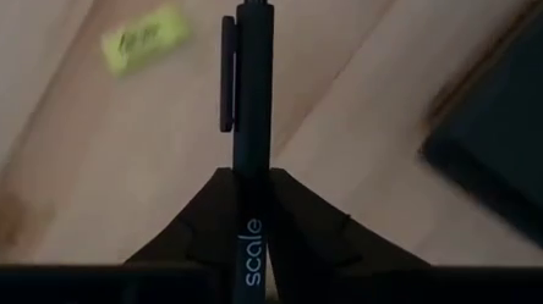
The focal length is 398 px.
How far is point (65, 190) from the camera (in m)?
0.259
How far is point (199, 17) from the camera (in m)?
0.222
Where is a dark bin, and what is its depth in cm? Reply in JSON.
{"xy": [540, 135], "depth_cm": 20.4}
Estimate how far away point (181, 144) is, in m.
0.239
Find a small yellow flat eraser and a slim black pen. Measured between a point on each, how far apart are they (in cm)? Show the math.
Small yellow flat eraser: at (147, 37), depth ~ 22.4 cm
Slim black pen: at (251, 130), depth ~ 9.7 cm
Difference in the image plane ~ 6.9 cm
Depth difference = 22.4 - 9.7 = 12.7 cm
Total distance = sqrt(difference in the image plane**2 + depth difference**2) = sqrt(6.9**2 + 12.7**2) = 14.5 cm
